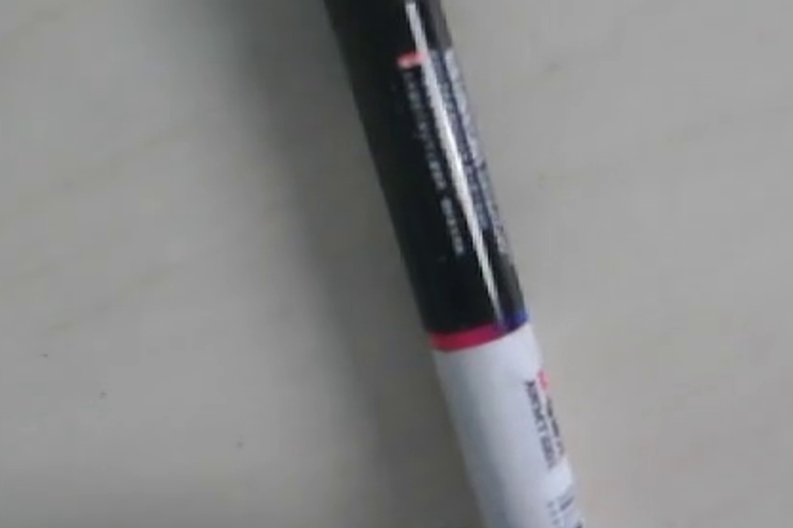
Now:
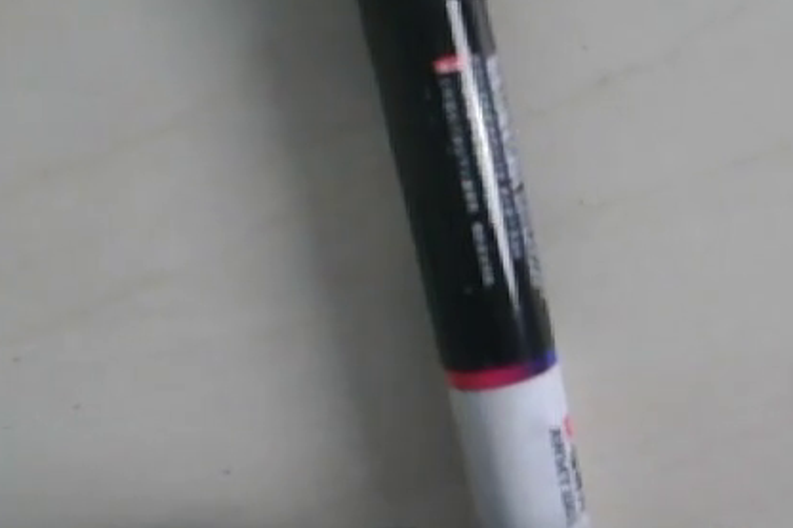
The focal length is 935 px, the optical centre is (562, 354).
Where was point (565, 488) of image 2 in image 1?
[543, 434]
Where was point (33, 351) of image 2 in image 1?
[57, 345]
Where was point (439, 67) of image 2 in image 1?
[402, 63]
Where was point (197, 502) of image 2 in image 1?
[214, 473]
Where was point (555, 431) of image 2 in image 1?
[530, 383]
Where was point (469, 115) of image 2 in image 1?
[432, 103]
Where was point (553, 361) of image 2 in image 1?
[524, 319]
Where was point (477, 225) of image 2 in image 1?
[446, 201]
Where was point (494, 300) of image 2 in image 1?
[466, 267]
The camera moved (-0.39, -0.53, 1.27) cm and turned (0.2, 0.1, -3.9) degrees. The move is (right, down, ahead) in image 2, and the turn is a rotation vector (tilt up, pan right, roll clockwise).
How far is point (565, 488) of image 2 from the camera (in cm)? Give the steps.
Match in image 1: (543, 434)
Lens distortion: small
Corrected for the turn = (543, 434) rotated by (-0.2, -0.1, 3.9) degrees = (536, 436)
Parallax in y = 436 - 488 = -52 px
Pixels from centre = 436 - 354 = 82 px
Depth = (focal length * move down - pixels from centre * move ahead) / parallax = (935 * (-0.53) - 82 * 1.27) / (-52) = (-495.55 - 104.14) / (-52) = -599.69 / (-52) = 11.5 cm
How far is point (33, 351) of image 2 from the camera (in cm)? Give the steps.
Match in image 1: (57, 345)
Lens distortion: small
Corrected for the turn = (57, 345) rotated by (-0.2, -0.1, 3.9) degrees = (57, 314)
Parallax in y = 314 - 351 = -37 px
Pixels from centre = 314 - 354 = -40 px
Depth = (focal length * move down - pixels from centre * move ahead) / parallax = (935 * (-0.53) - (-40) * 1.27) / (-37) = (-495.55 - (-50.8)) / (-37) = -444.75 / (-37) = 12.0 cm
